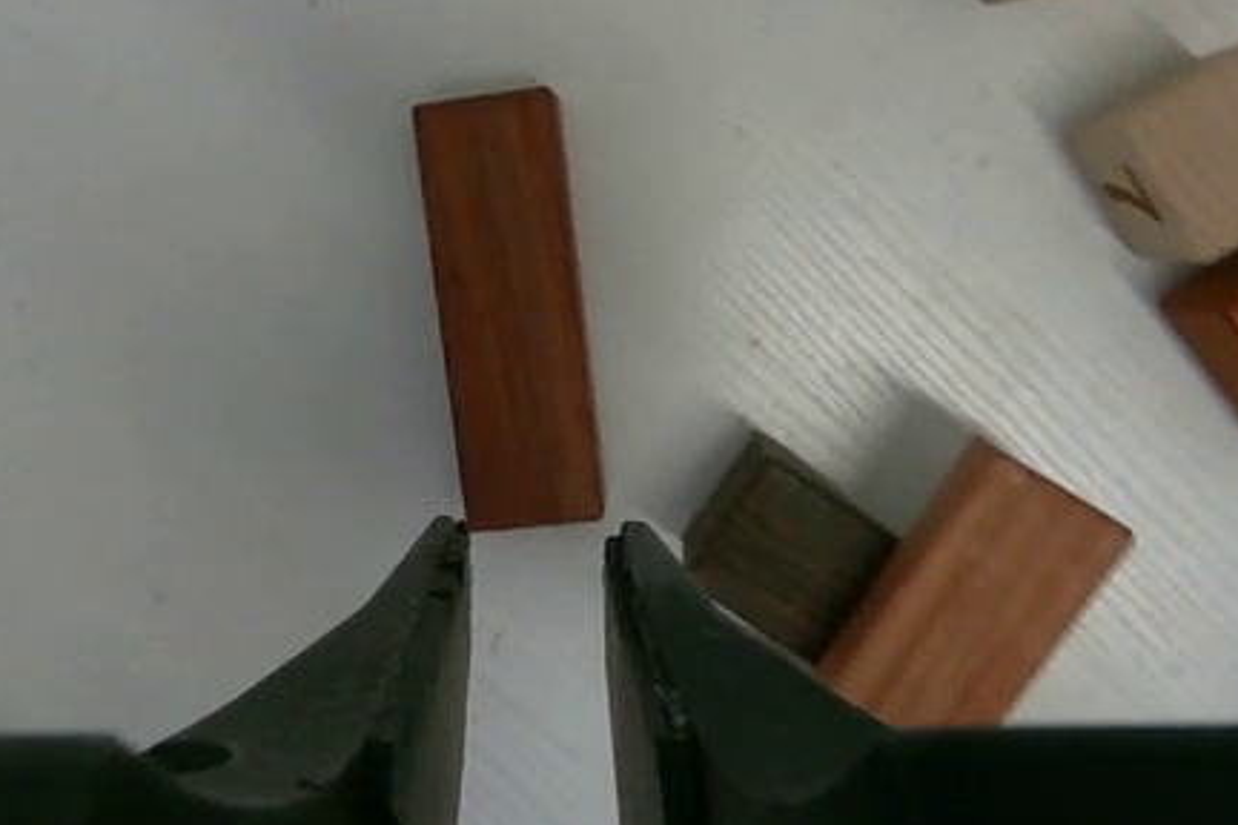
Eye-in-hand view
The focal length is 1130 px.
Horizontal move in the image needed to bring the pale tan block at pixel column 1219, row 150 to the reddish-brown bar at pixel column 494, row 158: left.
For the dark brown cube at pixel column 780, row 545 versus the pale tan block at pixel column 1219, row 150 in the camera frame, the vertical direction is down.
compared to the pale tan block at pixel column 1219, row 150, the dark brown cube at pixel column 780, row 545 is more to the left in this shot.
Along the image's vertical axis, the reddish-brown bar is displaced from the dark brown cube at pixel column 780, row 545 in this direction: up.
